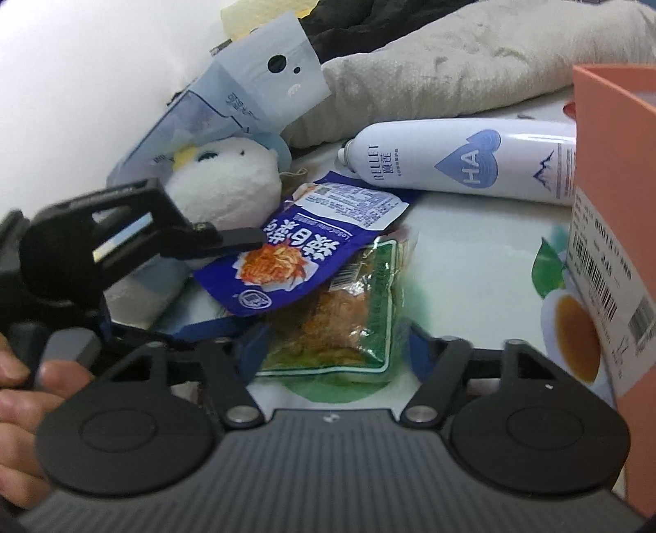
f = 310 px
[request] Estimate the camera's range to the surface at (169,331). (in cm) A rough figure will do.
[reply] Approximately 25 cm
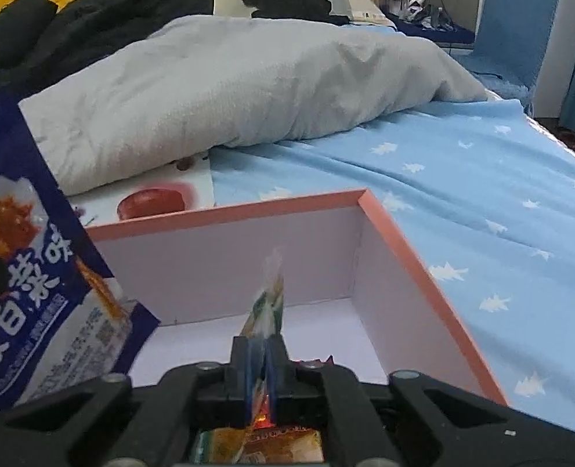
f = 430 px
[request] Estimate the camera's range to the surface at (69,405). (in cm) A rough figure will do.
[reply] Approximately 7 cm
